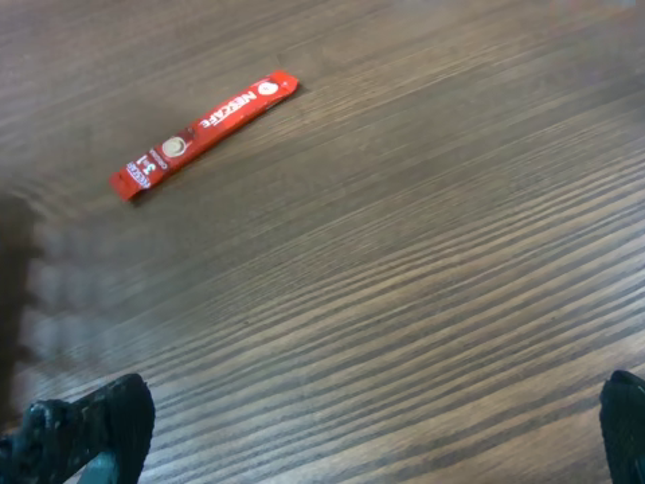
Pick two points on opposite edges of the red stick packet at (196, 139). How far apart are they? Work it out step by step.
Actual size: about 15.6 cm
Opposite edges: (117, 190), (294, 77)
Size in pixels = sqrt((294 - 117)^2 + (190 - 77)^2) = 210 px
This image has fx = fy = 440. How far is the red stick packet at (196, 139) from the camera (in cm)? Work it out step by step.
Depth = focal length * actual size / size in pixels = 440 * 15.6 / 210 = 32.7 cm
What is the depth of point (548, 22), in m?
0.355
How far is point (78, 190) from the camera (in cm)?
32.1
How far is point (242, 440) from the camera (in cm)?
22.1
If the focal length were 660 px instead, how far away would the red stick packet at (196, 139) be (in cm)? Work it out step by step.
Depth = focal length * actual size / size in pixels = 660 * 15.6 / 210 = 49.0 cm
